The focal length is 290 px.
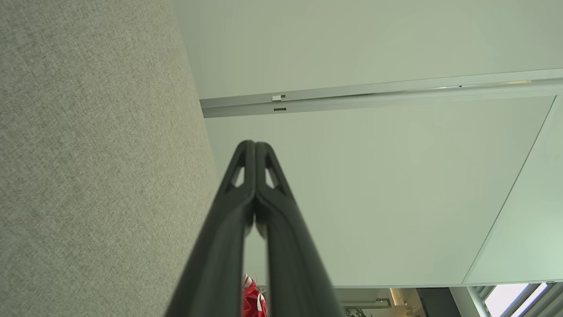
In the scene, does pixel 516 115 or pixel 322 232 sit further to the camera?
pixel 322 232

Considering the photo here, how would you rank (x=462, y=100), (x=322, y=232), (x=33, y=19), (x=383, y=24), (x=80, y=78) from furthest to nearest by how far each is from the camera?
1. (x=322, y=232)
2. (x=462, y=100)
3. (x=383, y=24)
4. (x=80, y=78)
5. (x=33, y=19)

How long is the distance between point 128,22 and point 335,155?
700 mm

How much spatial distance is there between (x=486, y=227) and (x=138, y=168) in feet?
3.882

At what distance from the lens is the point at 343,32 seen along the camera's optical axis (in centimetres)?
58.9

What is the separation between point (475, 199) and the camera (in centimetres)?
95.7

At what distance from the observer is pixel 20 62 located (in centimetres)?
11.2

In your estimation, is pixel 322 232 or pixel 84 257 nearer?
pixel 84 257

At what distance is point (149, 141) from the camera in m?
0.231

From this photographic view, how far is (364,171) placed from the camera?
879mm

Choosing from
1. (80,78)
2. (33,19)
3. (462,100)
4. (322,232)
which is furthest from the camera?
(322,232)

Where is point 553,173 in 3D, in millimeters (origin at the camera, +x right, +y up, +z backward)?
(795, -42, -913)

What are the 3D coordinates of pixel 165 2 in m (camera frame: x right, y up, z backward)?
(-0.121, 0.165, -0.277)

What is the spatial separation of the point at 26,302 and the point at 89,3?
16.7cm

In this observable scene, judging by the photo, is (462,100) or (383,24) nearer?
(383,24)

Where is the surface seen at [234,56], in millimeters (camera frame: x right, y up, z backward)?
(-104, 229, -620)

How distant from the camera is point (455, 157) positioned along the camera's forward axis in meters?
0.841

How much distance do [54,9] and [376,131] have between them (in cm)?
74.3

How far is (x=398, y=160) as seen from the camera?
2.790 ft

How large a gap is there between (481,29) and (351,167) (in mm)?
441

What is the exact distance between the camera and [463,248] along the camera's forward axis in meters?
1.140

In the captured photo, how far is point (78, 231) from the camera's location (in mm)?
151

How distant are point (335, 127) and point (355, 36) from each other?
244 millimetres
